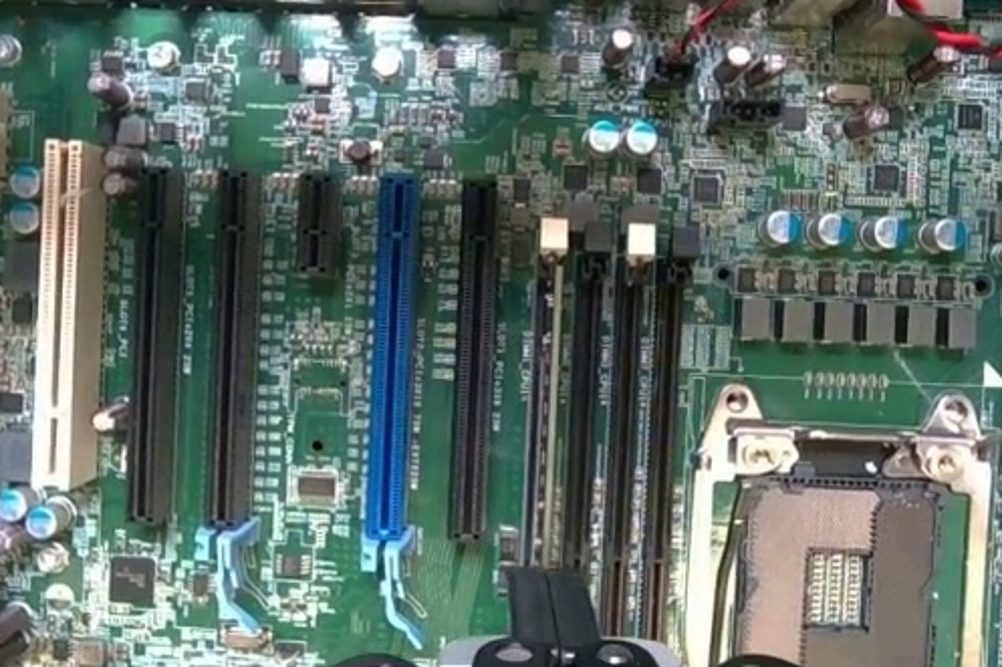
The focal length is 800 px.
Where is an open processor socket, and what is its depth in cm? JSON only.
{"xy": [841, 559], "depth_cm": 20.2}
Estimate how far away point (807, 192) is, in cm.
20.3
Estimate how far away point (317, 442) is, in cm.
20.5
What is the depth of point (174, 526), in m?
0.207
